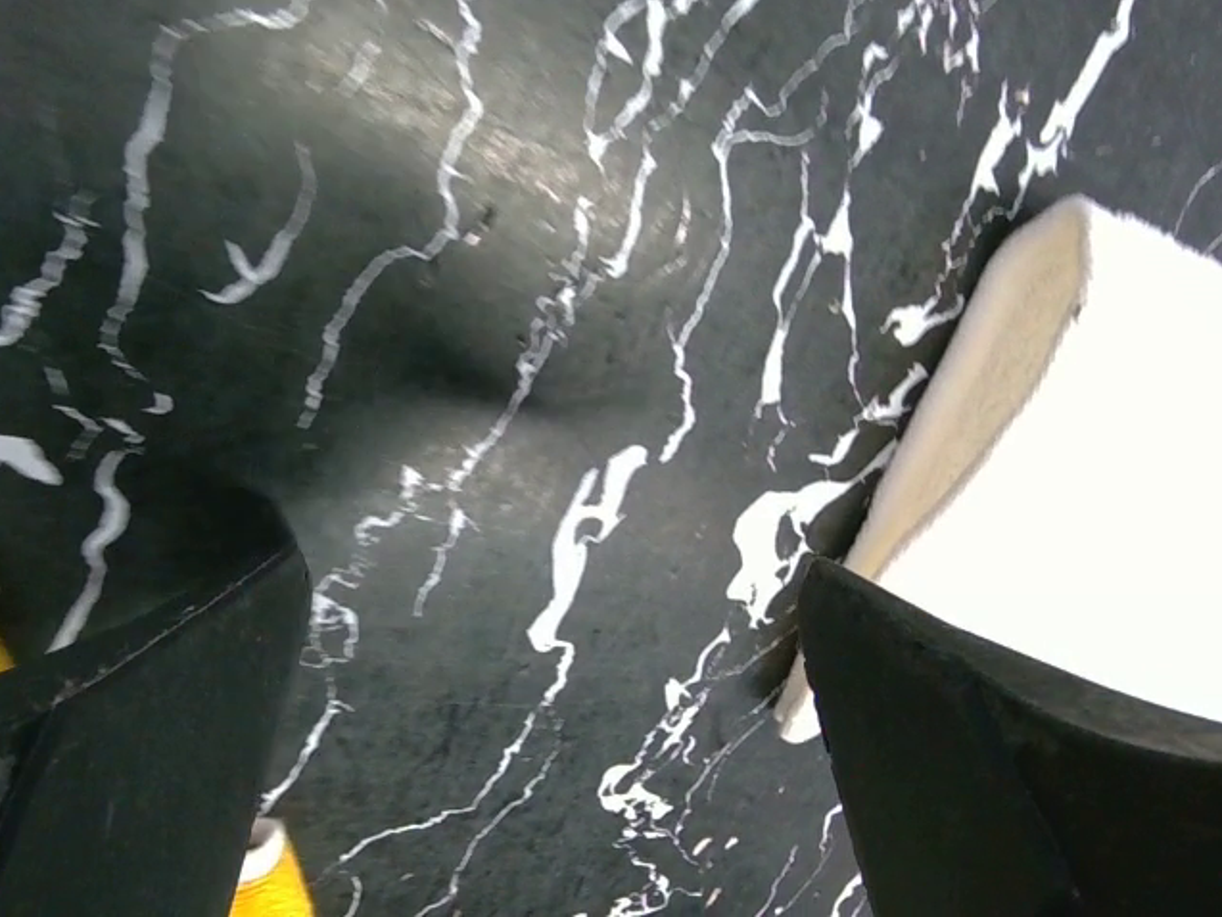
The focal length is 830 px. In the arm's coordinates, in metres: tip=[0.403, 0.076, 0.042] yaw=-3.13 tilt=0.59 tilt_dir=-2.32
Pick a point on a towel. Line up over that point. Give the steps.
Towel: at (1130, 509)
Where the gripper would land: (503, 512)
Gap right in the picture ≈ 0.202 m
Gap up in the picture ≈ -0.043 m
Picture right, in the arm's axes = (cos(yaw), sin(yaw)) = (cos(-3.13), sin(-3.13)) = (-1.000, -0.012)
Picture up, in the arm's axes = (-sin(yaw), cos(yaw)) = (0.012, -1.000)
Move = gap right · picture right + gap up · picture up = 0.202 · (-1.000, -0.012) + (-0.043) · (0.012, -1.000) = (-0.203, 0.041) m
Goal = tip + move = (0.403, 0.076) + (-0.203, 0.041) = (0.200, 0.117) m
Distance to move = √((-0.203)² + 0.041²) = 0.207 m
Already lined up (within 0.02 m)? 0.207 ≥ 0.02, so no
